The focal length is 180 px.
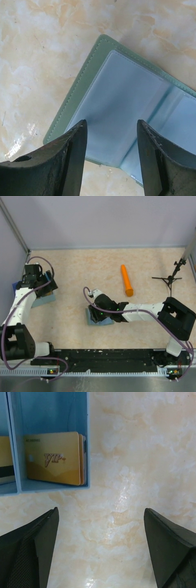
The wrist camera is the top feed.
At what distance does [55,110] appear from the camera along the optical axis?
205mm

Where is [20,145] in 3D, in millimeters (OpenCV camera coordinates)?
(-94, 57, 230)

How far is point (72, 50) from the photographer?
189 millimetres

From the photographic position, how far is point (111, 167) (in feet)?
0.619

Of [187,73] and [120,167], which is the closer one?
[187,73]

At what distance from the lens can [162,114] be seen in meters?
0.156

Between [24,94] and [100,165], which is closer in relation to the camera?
[100,165]

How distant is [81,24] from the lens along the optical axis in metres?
0.182

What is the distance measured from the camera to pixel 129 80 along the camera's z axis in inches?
5.84

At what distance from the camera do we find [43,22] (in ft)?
0.648

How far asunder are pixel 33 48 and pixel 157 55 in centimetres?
13.3

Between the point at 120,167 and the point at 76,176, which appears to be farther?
the point at 120,167

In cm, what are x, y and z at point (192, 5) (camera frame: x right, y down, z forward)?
(7.9, -7.8, 14.3)

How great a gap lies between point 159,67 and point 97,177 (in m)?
0.132

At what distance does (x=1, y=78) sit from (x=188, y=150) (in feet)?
0.718

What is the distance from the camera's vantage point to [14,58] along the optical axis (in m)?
0.217

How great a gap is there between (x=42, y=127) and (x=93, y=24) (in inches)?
4.94

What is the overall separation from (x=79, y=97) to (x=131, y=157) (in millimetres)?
76

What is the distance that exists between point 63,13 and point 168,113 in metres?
0.143

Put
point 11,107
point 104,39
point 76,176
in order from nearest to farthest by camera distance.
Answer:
point 76,176 < point 104,39 < point 11,107

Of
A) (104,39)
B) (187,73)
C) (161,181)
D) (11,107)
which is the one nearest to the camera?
(161,181)

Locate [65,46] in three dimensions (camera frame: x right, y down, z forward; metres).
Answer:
(-0.033, -0.053, 0.191)

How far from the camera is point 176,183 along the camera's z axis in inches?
2.10
